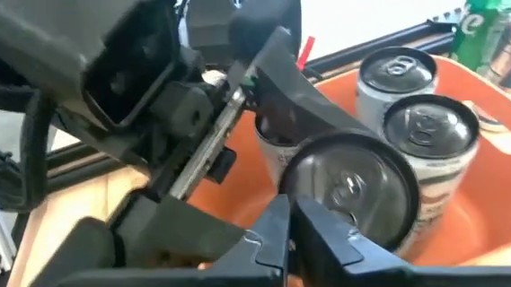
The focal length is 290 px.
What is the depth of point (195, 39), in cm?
35.6
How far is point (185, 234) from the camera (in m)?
0.112
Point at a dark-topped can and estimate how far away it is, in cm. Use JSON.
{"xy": [399, 70], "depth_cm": 21.1}
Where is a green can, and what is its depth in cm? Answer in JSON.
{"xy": [471, 32], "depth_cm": 34.9}
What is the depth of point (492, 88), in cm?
23.5
